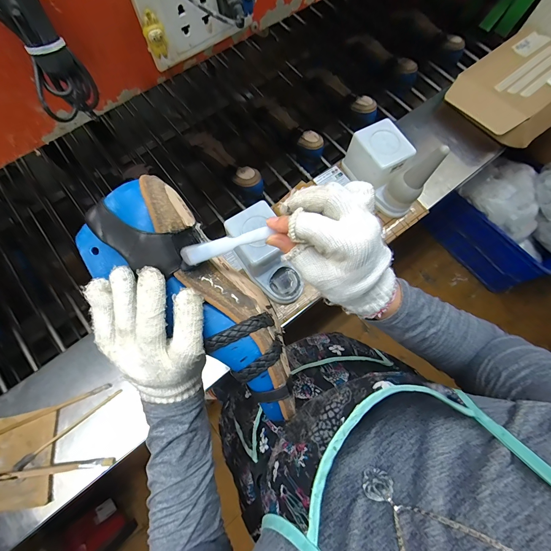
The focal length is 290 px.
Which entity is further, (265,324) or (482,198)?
(482,198)

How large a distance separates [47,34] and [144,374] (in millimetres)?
257

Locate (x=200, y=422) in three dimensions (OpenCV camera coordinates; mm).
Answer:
(-82, 161, 316)

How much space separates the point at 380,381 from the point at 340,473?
3.10 inches

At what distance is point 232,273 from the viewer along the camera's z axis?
27.4 centimetres

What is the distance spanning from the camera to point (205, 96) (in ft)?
3.394

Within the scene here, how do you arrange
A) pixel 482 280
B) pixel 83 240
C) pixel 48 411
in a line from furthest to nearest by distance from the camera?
pixel 482 280
pixel 48 411
pixel 83 240

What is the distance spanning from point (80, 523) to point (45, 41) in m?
1.324

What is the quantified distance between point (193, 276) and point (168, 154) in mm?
1126

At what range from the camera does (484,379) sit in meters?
0.308

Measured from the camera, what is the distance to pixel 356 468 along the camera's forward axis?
0.745 ft

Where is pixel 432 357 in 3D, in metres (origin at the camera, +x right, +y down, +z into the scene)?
(0.186, 0.098, 0.342)

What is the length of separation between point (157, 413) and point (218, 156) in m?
0.597

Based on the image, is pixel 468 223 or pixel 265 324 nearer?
pixel 265 324

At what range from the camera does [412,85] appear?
87.1cm

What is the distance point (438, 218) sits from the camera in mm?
1481

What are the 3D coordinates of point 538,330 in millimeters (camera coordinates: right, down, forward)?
(1406, 296, 1545)

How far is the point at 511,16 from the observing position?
33.78 inches

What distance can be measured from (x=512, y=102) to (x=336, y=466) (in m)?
0.920

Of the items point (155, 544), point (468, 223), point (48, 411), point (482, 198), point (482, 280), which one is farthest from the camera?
point (482, 280)

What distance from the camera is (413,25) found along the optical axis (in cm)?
92.5

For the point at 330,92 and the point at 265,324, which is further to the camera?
the point at 330,92

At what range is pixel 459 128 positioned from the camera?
0.795 m
